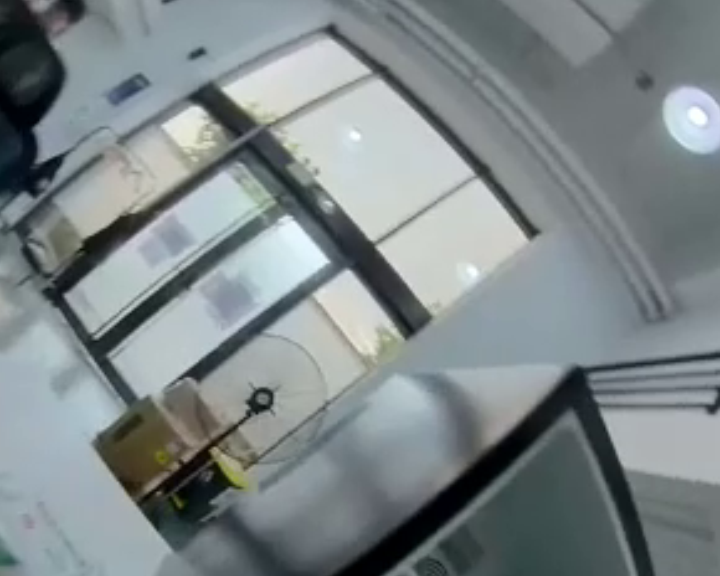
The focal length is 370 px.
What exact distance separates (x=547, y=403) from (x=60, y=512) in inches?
21.15

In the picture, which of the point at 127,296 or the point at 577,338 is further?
the point at 577,338

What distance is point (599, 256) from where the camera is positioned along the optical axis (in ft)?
11.994

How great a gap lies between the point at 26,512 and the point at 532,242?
13.024ft

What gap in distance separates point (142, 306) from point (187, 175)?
1312 millimetres

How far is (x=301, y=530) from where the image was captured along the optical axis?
25.8cm

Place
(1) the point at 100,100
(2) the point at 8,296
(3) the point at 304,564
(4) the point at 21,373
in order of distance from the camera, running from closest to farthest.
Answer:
(3) the point at 304,564
(4) the point at 21,373
(2) the point at 8,296
(1) the point at 100,100

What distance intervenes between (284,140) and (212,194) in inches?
33.64

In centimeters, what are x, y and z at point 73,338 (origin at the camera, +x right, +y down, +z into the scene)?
(-245.2, 28.1, 270.2)

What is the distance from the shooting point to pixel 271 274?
3.275 metres

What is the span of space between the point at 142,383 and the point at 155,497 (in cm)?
115.1

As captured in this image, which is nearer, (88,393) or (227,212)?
(88,393)

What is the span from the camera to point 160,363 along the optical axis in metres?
2.828

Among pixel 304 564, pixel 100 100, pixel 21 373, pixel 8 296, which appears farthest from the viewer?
pixel 100 100

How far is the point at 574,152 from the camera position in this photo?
11.488 ft

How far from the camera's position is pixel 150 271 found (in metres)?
3.069

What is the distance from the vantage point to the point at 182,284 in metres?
3.089

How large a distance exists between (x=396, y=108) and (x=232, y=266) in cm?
236.5

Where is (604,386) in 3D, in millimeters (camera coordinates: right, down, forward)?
(1994, 648, 2840)

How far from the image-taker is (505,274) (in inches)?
133.49

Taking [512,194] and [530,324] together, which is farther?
[512,194]

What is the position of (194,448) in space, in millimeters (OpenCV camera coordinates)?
(-1050, 985, 2091)

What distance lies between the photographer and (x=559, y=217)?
372.5 centimetres
